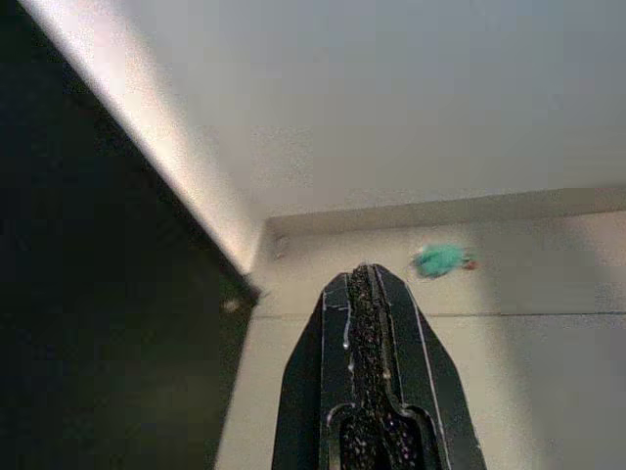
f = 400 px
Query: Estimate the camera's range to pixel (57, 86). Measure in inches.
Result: I'd estimate 21.2 in.
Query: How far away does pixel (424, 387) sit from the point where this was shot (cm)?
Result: The camera is 6.8 cm from pixel (424, 387).
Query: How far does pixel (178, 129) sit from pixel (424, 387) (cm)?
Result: Looks like 82.0 cm.
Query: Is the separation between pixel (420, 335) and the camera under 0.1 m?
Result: yes
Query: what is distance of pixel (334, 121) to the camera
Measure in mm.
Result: Maybe 823 mm.
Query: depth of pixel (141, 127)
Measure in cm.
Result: The depth is 70.3 cm.
